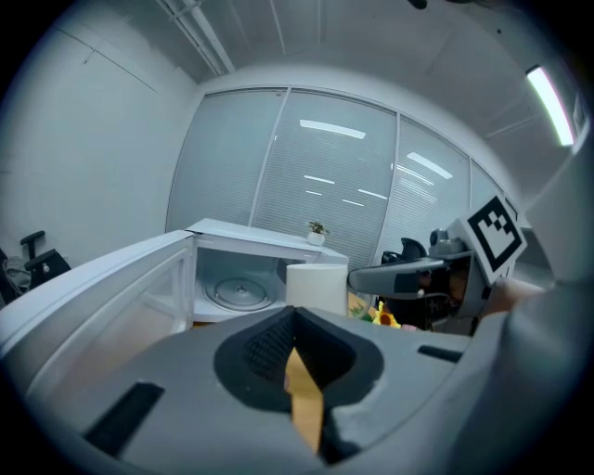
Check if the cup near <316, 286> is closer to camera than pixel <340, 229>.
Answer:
yes
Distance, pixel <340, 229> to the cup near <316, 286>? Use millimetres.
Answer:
about 1020 millimeters
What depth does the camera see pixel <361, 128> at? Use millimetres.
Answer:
about 1011 millimeters
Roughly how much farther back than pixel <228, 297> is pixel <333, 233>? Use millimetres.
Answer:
about 713 millimeters
